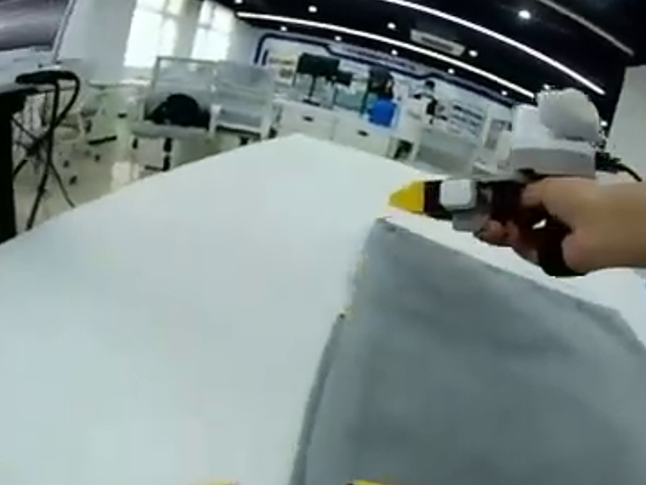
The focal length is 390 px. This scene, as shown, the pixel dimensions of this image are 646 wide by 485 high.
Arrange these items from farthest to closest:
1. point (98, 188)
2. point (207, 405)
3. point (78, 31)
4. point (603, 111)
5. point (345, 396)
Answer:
point (603, 111) > point (78, 31) > point (98, 188) > point (345, 396) > point (207, 405)

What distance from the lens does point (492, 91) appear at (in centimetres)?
568.8

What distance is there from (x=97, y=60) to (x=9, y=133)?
3.812 meters

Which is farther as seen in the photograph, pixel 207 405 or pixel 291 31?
pixel 291 31

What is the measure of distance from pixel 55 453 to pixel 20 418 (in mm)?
24

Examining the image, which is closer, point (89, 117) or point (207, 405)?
point (207, 405)

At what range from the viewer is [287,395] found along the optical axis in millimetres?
164

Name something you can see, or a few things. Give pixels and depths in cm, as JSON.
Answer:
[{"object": "grey towel", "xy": [505, 415], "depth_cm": 18.2}, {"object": "big white table", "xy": [69, 360], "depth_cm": 14.3}]

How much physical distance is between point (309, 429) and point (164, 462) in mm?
62

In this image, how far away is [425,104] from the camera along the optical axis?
337.5 cm

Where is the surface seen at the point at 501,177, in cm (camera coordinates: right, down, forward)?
(13.4, -5.4, 26.8)

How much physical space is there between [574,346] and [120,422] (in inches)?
13.96

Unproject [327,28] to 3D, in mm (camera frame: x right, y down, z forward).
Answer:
(97, -3563, 5652)

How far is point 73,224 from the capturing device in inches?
10.44

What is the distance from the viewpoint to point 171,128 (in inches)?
87.71

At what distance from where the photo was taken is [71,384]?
5.18 inches

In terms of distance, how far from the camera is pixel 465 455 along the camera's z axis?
14.5 centimetres

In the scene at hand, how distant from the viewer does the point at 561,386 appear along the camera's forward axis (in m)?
0.225
